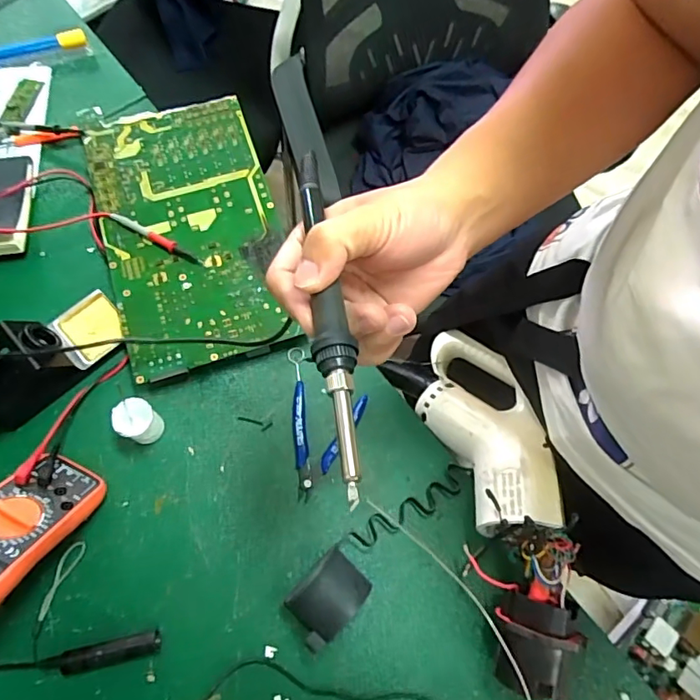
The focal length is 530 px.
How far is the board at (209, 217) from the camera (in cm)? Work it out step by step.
Edge pixels: (165, 110), (217, 361)
Actual size ≈ 30.2 cm
Size in the image = sqrt((217 - 165)^2 + (361 - 110)^2) = 256 px
Distance from the camera = focal length * actual size / size in the image = 530 * 30.2 / 256 = 62.5 cm
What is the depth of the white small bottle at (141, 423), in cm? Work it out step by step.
Edge pixels: (110, 421), (164, 421)
Actual size ≈ 5.4 cm
Size in the image = 164 - 110 = 54 px
Distance from the camera = focal length * actual size / size in the image = 530 * 5.4 / 54 = 53.0 cm
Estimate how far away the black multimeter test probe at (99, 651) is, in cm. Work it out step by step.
Edge pixels: (41, 668), (161, 639)
Actual size ≈ 11.1 cm
Size in the image = sqrt((161 - 41)^2 + (668 - 639)^2) = 123 px
Distance from the camera = focal length * actual size / size in the image = 530 * 11.1 / 123 = 47.8 cm
